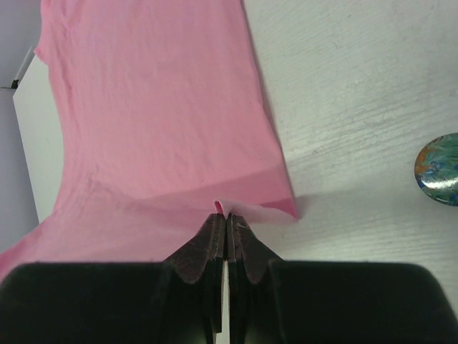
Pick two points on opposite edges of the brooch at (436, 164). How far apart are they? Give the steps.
Physical size ≈ 3.8 cm
Edges: (436, 138), (436, 200)
Size in pixels = 200 - 138 = 62 px
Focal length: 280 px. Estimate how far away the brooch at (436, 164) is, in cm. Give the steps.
Distance = focal length × physical size / size in pixels = 280 × 3.8 / 62 = 17.2 cm
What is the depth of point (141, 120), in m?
0.381
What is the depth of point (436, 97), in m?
0.172
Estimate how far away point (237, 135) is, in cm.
27.7
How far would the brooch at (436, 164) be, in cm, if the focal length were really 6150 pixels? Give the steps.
Distance = focal length × physical size / size in pixels = 6150 × 3.8 / 62 = 376.9 cm
